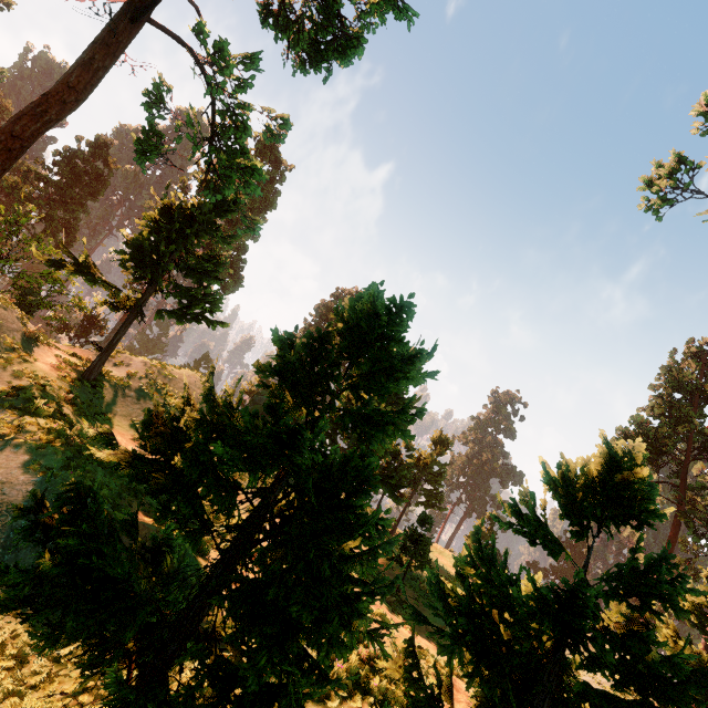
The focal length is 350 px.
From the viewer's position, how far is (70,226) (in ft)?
129

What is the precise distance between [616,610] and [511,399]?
258ft

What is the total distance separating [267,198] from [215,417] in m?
41.2

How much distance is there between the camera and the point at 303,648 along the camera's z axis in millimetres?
2438

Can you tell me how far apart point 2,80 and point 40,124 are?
3102 cm

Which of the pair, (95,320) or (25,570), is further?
(95,320)

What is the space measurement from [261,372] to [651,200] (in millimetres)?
21855

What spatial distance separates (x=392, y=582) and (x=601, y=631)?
105 inches

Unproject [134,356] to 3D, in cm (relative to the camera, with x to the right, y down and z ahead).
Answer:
(-1170, 15, 1886)

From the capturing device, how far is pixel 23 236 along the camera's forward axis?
22547 millimetres

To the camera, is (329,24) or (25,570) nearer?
(25,570)

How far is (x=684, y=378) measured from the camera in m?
32.7

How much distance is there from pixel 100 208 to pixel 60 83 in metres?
84.8

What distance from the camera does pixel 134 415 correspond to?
15375mm

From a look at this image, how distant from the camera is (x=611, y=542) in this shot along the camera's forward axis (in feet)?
262

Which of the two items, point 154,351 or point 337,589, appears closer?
point 337,589

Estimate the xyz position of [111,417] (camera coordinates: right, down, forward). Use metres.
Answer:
(-9.94, 2.60, 14.48)

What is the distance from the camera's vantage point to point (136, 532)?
3.16 meters

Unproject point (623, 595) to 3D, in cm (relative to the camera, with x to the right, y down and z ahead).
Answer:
(265, 238, 349)

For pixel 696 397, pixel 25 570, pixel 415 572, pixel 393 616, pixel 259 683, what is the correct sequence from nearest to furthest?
pixel 259 683 → pixel 25 570 → pixel 393 616 → pixel 415 572 → pixel 696 397

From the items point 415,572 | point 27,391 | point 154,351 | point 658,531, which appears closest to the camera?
point 27,391

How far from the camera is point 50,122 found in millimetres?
8727

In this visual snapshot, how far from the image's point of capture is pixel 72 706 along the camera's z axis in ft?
17.5
